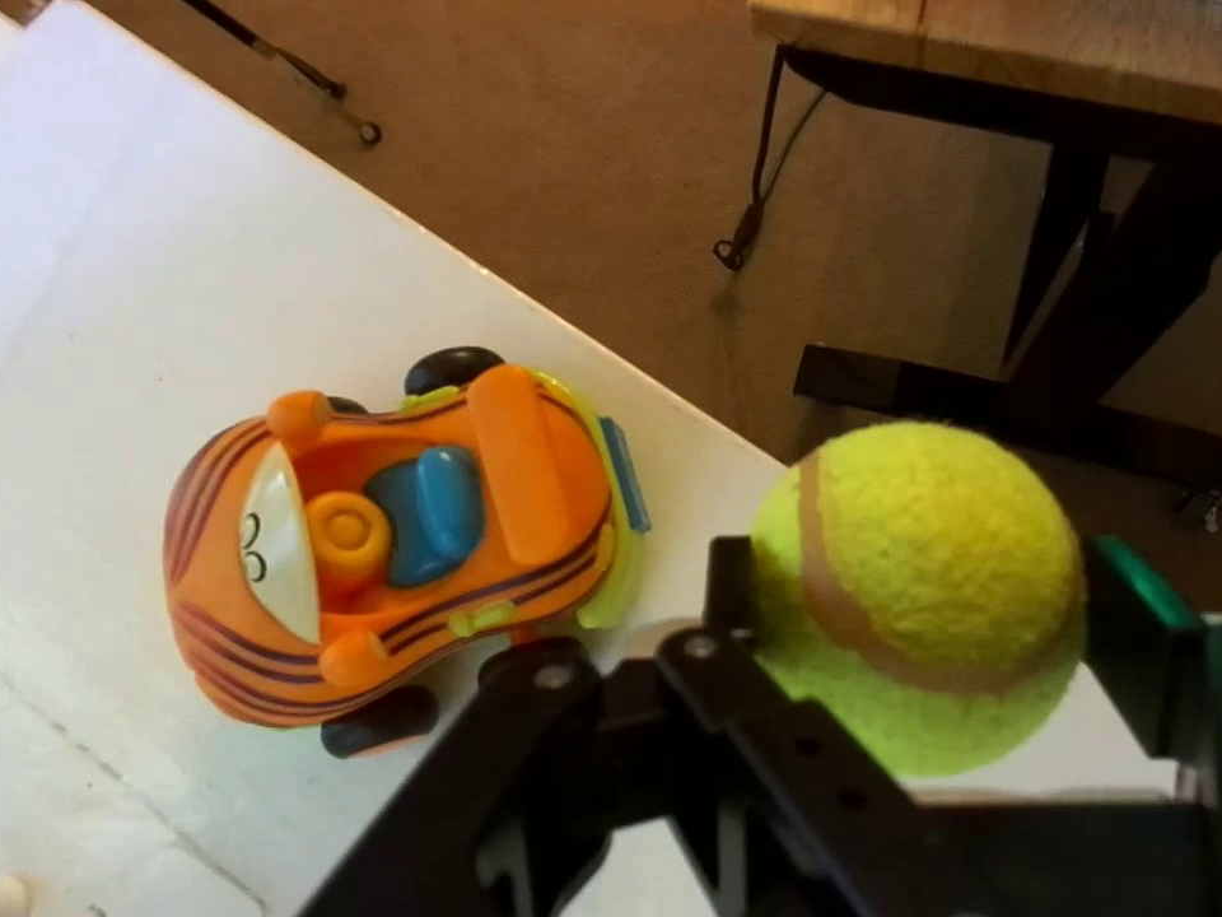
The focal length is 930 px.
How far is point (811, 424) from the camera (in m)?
1.394
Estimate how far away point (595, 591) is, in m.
0.237
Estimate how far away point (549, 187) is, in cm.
151.8
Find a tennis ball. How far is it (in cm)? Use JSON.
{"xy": [917, 555], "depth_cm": 14.4}
